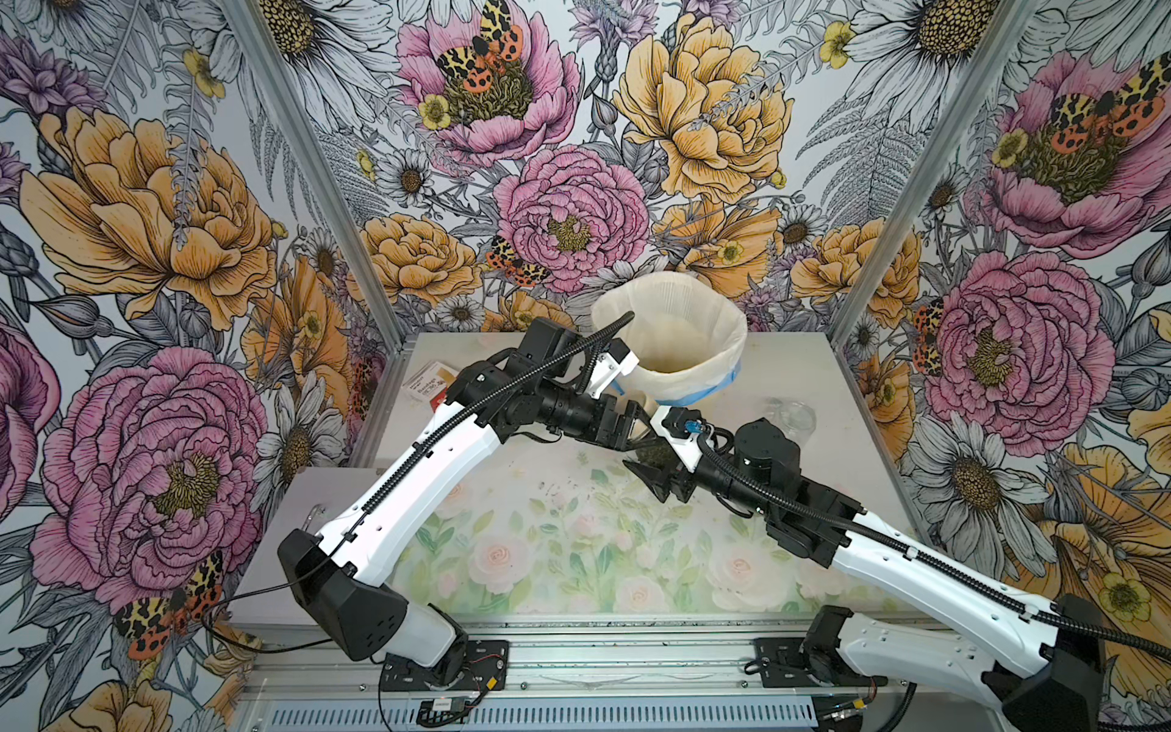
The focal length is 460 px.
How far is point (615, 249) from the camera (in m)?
1.072
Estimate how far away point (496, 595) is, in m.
0.826
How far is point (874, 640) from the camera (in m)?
0.602
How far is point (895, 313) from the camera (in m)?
1.047
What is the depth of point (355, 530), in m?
0.419
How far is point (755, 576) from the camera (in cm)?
85.3
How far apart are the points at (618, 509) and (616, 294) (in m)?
0.428
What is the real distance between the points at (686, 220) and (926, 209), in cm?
48.3
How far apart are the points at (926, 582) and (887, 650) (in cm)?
19.5
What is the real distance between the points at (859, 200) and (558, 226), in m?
0.645
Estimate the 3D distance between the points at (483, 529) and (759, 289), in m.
0.858
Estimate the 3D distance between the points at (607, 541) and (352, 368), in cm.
69.3
